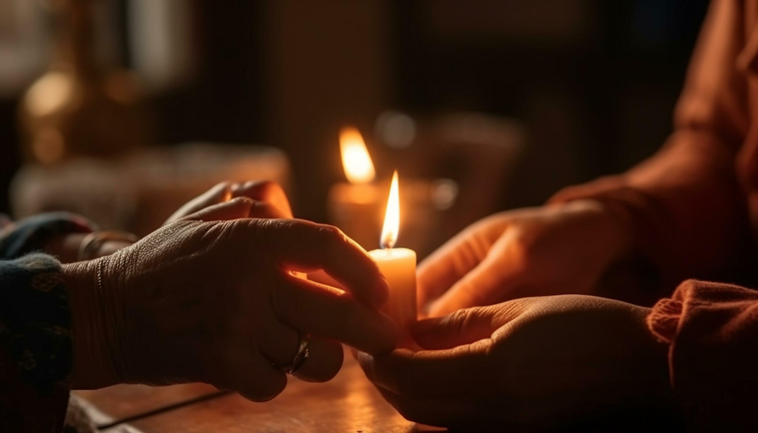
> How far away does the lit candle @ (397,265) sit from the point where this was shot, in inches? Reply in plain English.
From the viewpoint of this photo, the lit candle @ (397,265) is 24.8 inches away.
